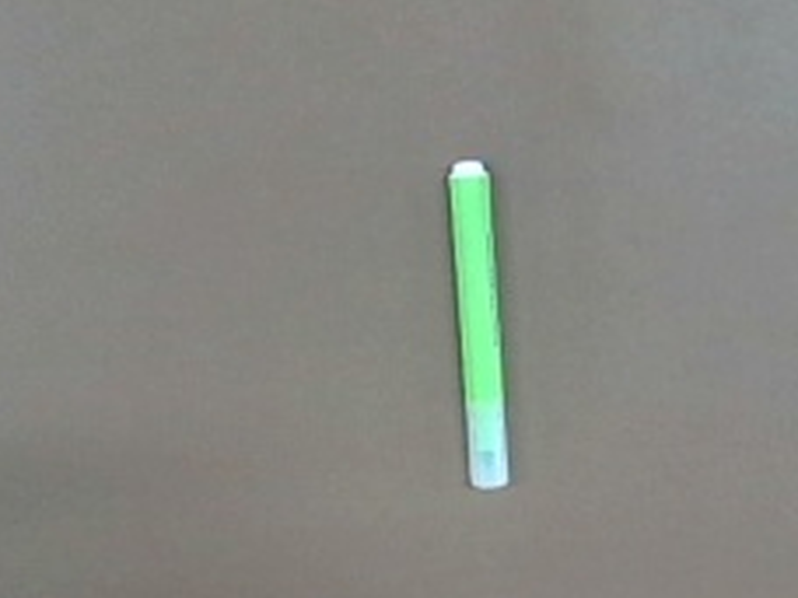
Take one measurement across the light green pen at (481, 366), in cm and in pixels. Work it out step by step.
True size: about 13.3 cm
Edge pixels: (468, 162), (489, 486)
Apparent size = sqrt((489 - 468)^2 + (486 - 162)^2) = 325 px
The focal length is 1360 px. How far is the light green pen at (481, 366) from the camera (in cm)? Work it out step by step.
Depth = focal length * true size / apparent size = 1360 * 13.3 / 325 = 55.7 cm
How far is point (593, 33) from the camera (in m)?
0.540
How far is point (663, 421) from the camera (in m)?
0.561
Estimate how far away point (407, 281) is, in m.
0.556
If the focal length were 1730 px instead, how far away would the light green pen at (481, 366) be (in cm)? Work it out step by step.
Depth = focal length * true size / apparent size = 1730 * 13.3 / 325 = 70.8 cm
